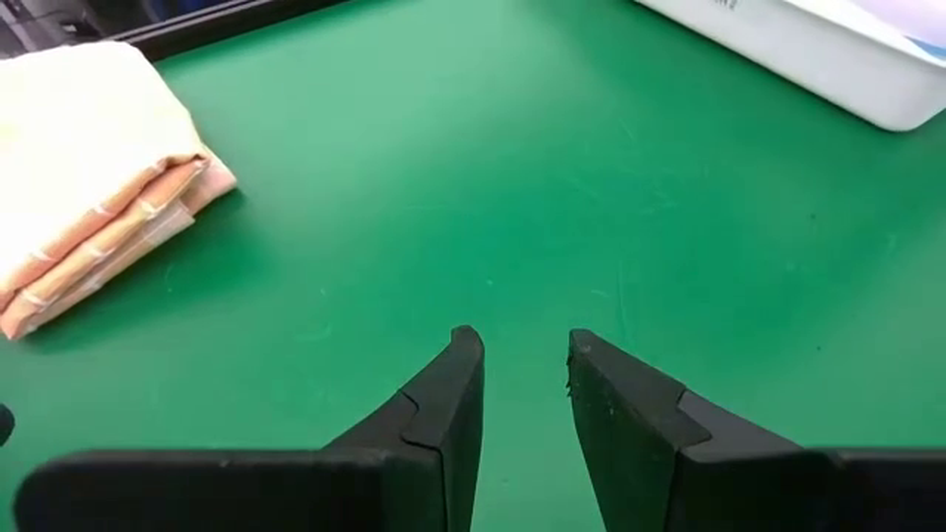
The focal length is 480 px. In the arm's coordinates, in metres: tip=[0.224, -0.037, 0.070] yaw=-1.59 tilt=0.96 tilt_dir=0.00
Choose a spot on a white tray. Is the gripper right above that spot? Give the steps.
White tray: pixel (849, 46)
Where the gripper would land: (511, 456)
Error right in the image ≈ 0.194 m
Error up in the image ≈ 0.207 m
Image right, in the arm's axes = (cos(yaw), sin(yaw)) = (cos(-1.59), sin(-1.59)) = (-0.019, -1.000)
Image up, in the arm's axes = (-sin(yaw), cos(yaw)) = (1.000, -0.019)
Move = error right × image right + error up × image up = 0.194 × (-0.019, -1.000) + 0.207 × (1.000, -0.019) = (0.203, -0.198) m
New position = tip + move = (0.224, -0.037) + (0.203, -0.198) = (0.427, -0.235) m
Distance to move = √(0.203² + (-0.198)²) = 0.284 m
Lined up (within 0.02 m)? 0.284 ≥ 0.02, so no
